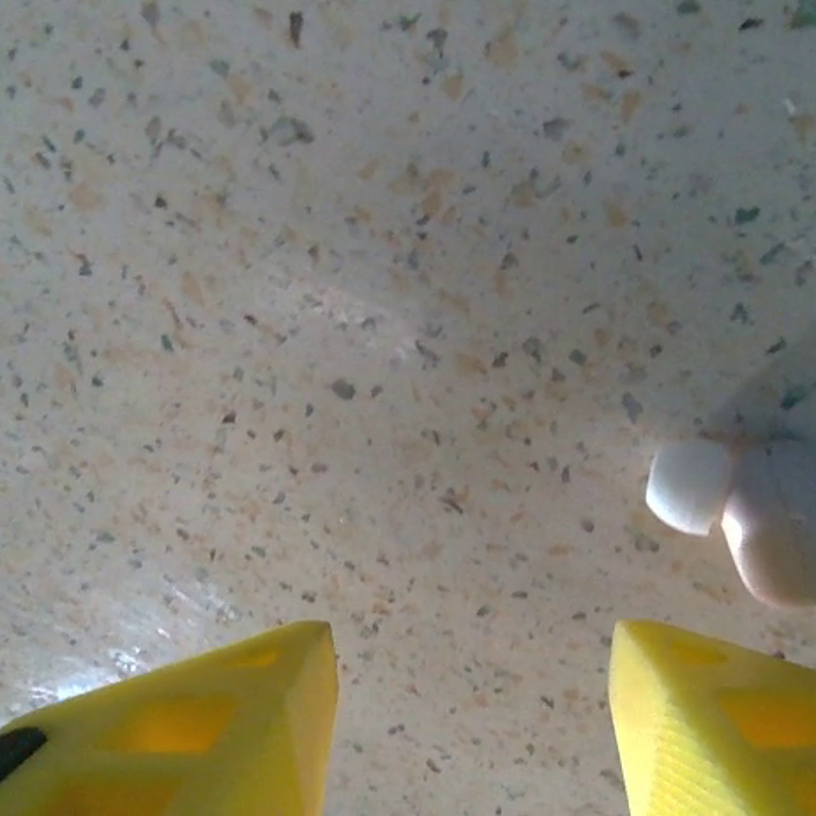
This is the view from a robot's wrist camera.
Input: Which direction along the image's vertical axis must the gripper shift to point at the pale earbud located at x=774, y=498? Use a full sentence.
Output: To aim directly at the pale earbud located at x=774, y=498, the end effector must shift, in its own camera frame, up.
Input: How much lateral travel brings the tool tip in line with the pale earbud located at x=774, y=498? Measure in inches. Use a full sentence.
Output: Relative to the jaws, the side-to-side position of the pale earbud located at x=774, y=498 is 1.5 inches to the right.
